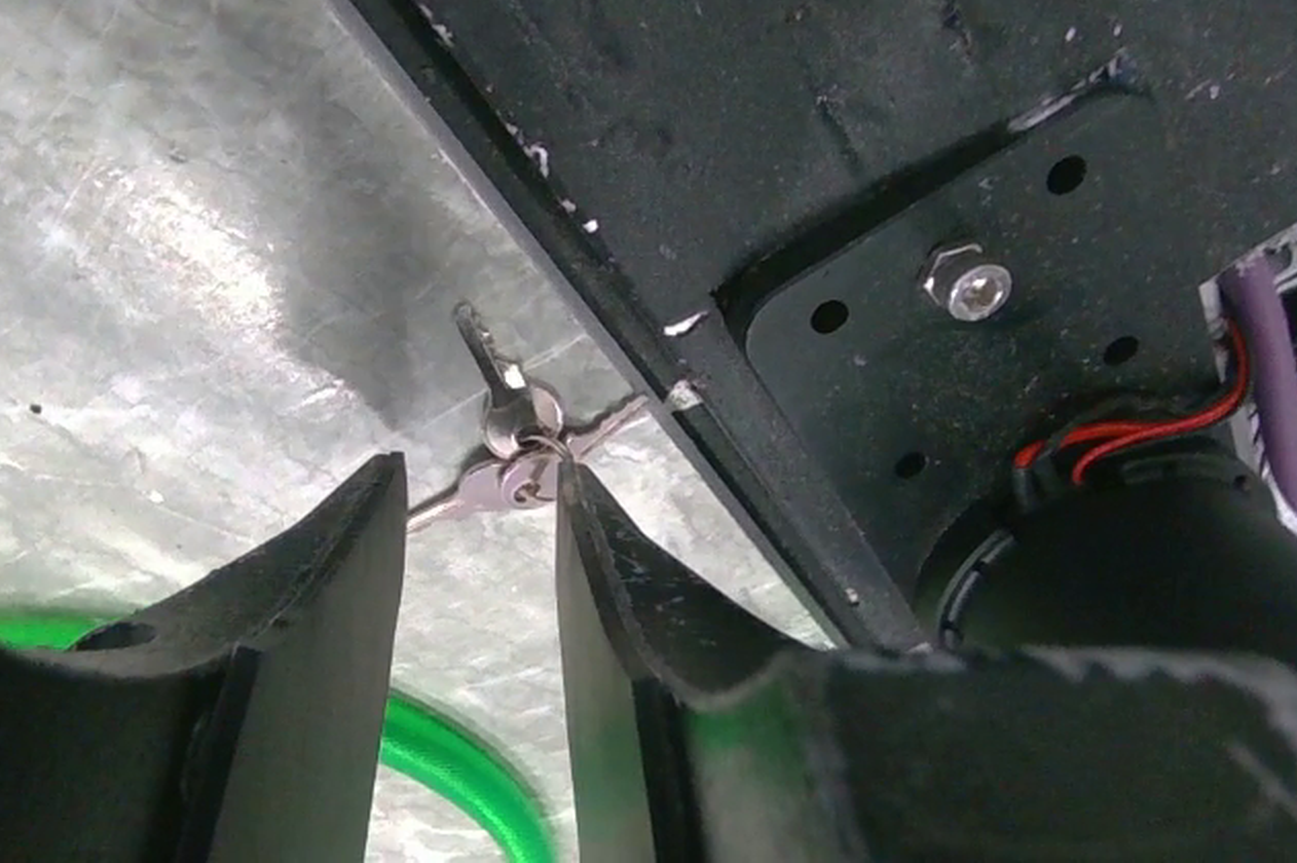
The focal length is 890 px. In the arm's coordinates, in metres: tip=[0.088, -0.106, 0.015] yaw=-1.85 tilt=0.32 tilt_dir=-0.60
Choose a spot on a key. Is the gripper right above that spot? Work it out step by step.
Key: at (525, 411)
Spot straight below the gripper: (478, 430)
Gap right in the image ≈ 0.008 m
Gap up in the image ≈ 0.003 m
Image right, in the arm's axes = (cos(yaw), sin(yaw)) = (cos(-1.85), sin(-1.85)) = (-0.276, -0.961)
Image up, in the arm's axes = (-sin(yaw), cos(yaw)) = (0.961, -0.276)
Move = gap right * image right + gap up * image up = 0.008 * (-0.276, -0.961) + 0.003 * (0.961, -0.276) = (0.001, -0.009) m
Goal = tip + move = (0.088, -0.106) + (0.001, -0.009) = (0.089, -0.115) m
Length of the move = sqrt(0.001^2 + (-0.009)^2) = 0.009 m
Lined up (within 0.02 m)? 0.009 < 0.02, so yes
